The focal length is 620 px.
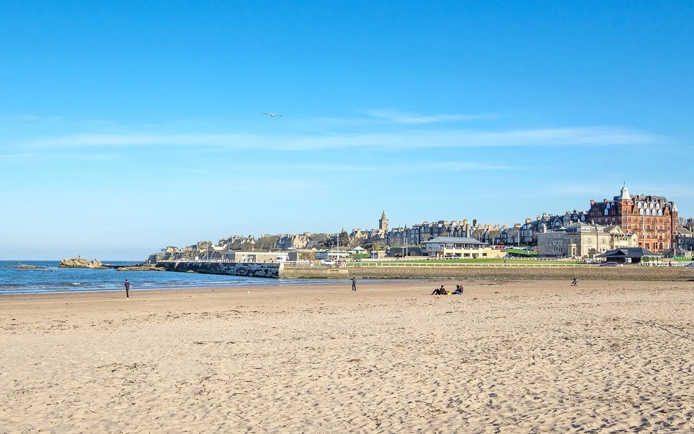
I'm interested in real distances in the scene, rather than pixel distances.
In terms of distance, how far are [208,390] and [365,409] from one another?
294 centimetres

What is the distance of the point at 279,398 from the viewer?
10013 mm

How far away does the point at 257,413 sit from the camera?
9.16 metres

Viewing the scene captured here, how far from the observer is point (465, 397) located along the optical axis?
9863 mm

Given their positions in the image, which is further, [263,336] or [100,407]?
[263,336]

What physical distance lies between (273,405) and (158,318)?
15.0 m

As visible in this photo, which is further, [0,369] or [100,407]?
[0,369]

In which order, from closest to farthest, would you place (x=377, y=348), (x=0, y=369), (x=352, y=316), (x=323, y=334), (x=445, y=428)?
(x=445, y=428)
(x=0, y=369)
(x=377, y=348)
(x=323, y=334)
(x=352, y=316)

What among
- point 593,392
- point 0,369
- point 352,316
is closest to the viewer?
point 593,392

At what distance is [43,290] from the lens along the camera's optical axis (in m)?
48.7

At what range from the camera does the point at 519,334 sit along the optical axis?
1699cm

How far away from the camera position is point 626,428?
8.13m

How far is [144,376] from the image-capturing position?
1178 cm

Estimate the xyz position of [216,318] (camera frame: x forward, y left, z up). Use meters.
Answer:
(23.02, 4.81, -3.76)

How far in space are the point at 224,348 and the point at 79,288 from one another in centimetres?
4246

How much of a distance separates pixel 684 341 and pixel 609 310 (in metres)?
9.63

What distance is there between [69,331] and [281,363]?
9335 millimetres

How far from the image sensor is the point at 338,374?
11.7 metres

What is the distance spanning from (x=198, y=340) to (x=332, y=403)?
780cm

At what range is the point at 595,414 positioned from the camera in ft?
28.8

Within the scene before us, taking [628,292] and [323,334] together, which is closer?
[323,334]

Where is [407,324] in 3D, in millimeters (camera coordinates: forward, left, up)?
(19718, -1890, -3397)

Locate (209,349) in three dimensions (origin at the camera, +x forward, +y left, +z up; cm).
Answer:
(1493, 329, -318)
